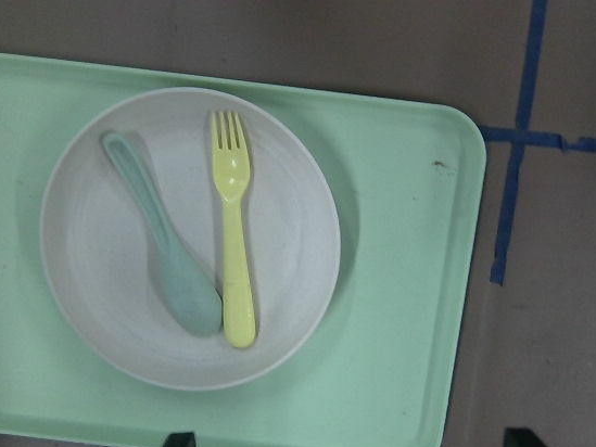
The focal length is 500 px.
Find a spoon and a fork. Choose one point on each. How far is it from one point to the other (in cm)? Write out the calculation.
Spoon: pixel (190, 295), depth ≈ 35.7 cm
Fork: pixel (228, 143), depth ≈ 34.2 cm
Gap in the image plane ≈ 10.9 cm
Depth gap = 35.7 - 34.2 = 1.5 cm
Distance = sqrt(gap in the image plane^2 + depth gap^2) = sqrt(10.9^2 + 1.5^2) = 11.0 cm
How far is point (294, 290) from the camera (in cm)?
36.0
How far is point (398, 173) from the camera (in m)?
0.353
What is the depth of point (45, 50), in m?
0.340
